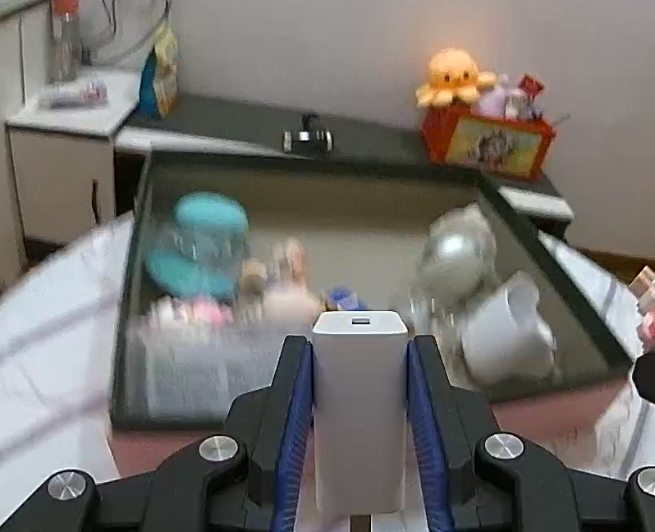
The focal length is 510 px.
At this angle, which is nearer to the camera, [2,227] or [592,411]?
[592,411]

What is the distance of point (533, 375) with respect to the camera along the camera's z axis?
0.898 feet

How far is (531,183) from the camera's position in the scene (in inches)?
50.82

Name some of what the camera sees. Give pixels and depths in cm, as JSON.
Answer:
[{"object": "charger", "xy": [357, 404], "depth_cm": 11.6}, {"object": "jar", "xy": [202, 249], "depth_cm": 31.7}, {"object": "striped sheet", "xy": [38, 421], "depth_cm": 21.9}, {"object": "mug", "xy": [504, 335], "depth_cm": 27.1}]

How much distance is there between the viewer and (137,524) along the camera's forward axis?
6.7cm

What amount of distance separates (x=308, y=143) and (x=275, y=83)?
0.999 ft

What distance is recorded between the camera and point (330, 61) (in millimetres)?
1320

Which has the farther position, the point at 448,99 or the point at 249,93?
the point at 249,93

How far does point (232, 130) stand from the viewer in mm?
1213

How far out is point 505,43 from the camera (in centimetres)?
128.6

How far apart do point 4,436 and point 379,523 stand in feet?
0.616

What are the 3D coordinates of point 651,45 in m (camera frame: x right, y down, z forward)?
(1.032, -0.685, 1.259)

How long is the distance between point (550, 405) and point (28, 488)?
259 mm

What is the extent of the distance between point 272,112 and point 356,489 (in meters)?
1.321

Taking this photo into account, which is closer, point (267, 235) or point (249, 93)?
point (267, 235)

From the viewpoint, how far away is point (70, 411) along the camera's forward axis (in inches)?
9.01

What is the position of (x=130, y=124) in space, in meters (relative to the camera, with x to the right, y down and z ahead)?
(-0.489, -0.338, 1.143)

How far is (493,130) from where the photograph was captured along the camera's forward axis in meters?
1.223
